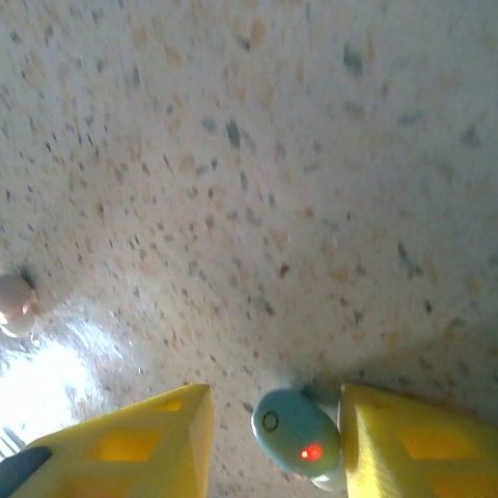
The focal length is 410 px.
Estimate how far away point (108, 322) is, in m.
0.133
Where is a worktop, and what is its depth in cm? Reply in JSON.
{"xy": [351, 156], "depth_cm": 6.8}
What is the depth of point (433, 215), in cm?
6.5
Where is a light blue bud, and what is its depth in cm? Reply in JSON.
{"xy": [294, 434], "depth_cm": 8.9}
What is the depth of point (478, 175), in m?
0.060
